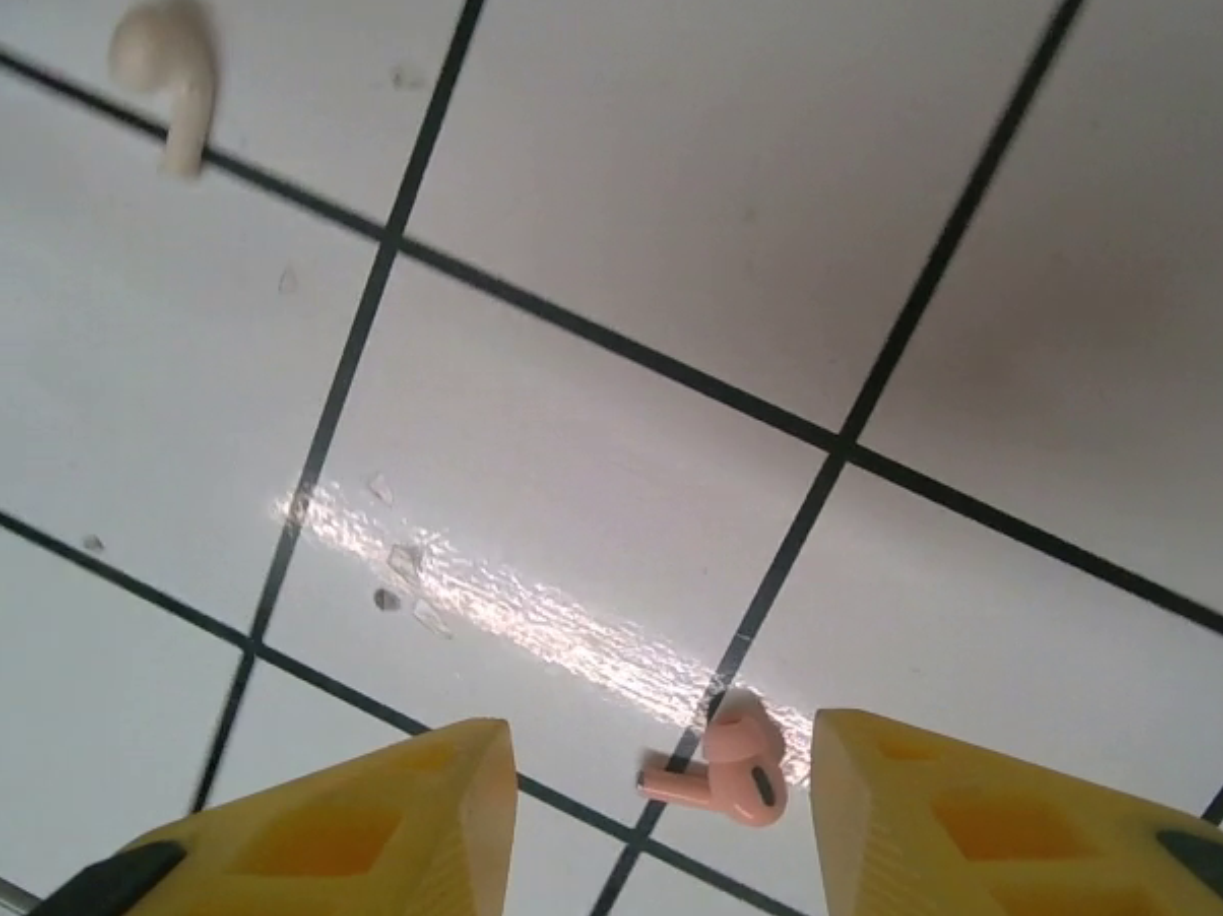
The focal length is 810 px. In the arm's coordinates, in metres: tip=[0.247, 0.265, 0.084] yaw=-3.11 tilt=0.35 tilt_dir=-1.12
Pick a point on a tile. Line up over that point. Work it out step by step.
Tile: pixel (718, 159)
Where the gripper would land: (710, 575)
Gap right in the image ≈ 0.003 m
Gap up in the image ≈ 0.081 m
Image right, in the arm's axes = (cos(yaw), sin(yaw)) = (cos(-3.11), sin(-3.11)) = (-1.000, -0.032)
Image up, in the arm's axes = (-sin(yaw), cos(yaw)) = (0.032, -1.000)
Move = gap right × image right + gap up × image up = 0.003 × (-1.000, -0.032) + 0.081 × (0.032, -1.000) = (0.000, -0.081) m
Goal = tip + move = (0.247, 0.265) + (0.000, -0.081) = (0.247, 0.184) m
Distance to move = √(0.000² + (-0.081)²) = 0.081 m
Lined up before the move (within 0.02 m)? 0.081 ≥ 0.02, so no
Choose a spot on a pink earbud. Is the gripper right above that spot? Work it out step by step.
Pink earbud: pixel (740, 787)
Where the gripper would land: (710, 575)
Gap right in the image ≈ 0.006 m
Gap up in the image ≈ -0.043 m
Image right, in the arm's axes = (cos(yaw), sin(yaw)) = (cos(-3.11), sin(-3.11)) = (-1.000, -0.032)
Image up, in the arm's axes = (-sin(yaw), cos(yaw)) = (0.032, -1.000)
Move = gap right × image right + gap up × image up = 0.006 × (-1.000, -0.032) + (-0.043) × (0.032, -1.000) = (-0.007, 0.043) m
Goal = tip + move = (0.247, 0.265) + (-0.007, 0.043) = (0.240, 0.308) m
Distance to move = √((-0.007)² + 0.043²) = 0.044 m
Lined up (within 0.02 m)? 0.044 ≥ 0.02, so no
